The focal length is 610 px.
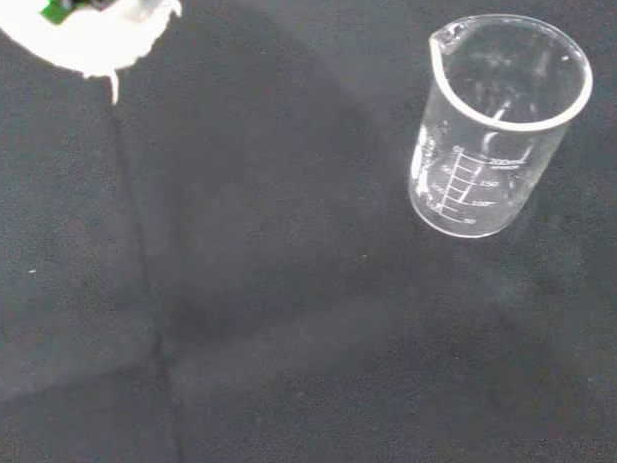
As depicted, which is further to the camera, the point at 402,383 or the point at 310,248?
the point at 310,248

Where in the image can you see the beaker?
[499, 121]

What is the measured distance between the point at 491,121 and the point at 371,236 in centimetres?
10.3

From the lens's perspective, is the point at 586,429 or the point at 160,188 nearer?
the point at 586,429

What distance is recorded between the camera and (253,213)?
356 millimetres

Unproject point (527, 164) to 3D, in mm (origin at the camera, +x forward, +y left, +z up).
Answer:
(293, -104, 32)

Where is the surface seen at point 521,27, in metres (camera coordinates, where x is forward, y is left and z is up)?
(0.300, -0.104, 0.100)

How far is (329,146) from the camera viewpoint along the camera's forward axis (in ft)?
1.250

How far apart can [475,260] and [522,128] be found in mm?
94

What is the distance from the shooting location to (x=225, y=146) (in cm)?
38.2

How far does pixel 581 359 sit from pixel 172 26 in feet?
1.117

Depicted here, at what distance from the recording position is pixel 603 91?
40.4 centimetres

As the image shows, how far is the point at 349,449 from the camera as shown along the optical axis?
286 mm

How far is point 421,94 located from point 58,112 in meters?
0.235

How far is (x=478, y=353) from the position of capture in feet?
1.019

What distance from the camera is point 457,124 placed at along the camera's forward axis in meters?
0.282

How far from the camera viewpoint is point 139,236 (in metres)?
0.348

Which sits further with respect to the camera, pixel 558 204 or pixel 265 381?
pixel 558 204
